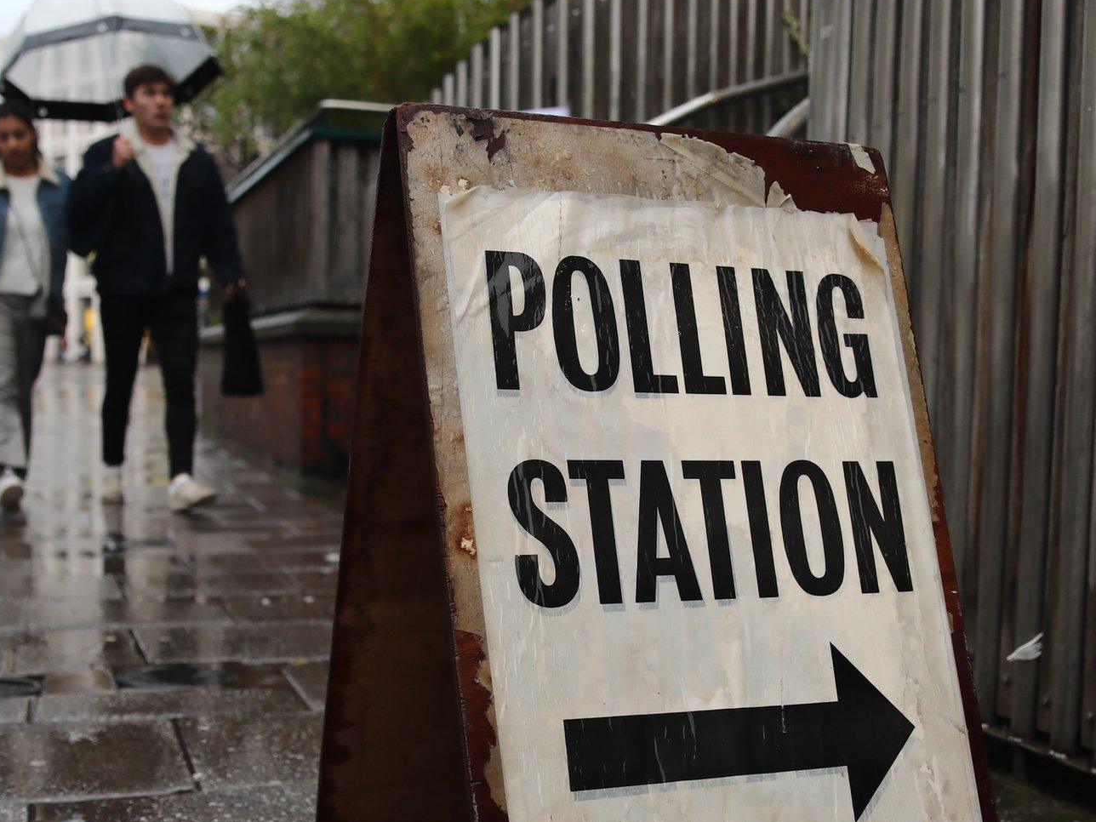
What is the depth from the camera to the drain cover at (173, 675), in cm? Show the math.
Edges: (112, 676), (218, 675)
Physical span parallel to the image plane ≈ 30.4 cm
Span in the image = sqrt((218 - 112)^2 + (676 - 675)^2) = 106 px
Focal length ≈ 1430 px
Distance from the camera = focal length * physical span / span in the image = 1430 * 30.4 / 106 = 410.1 cm
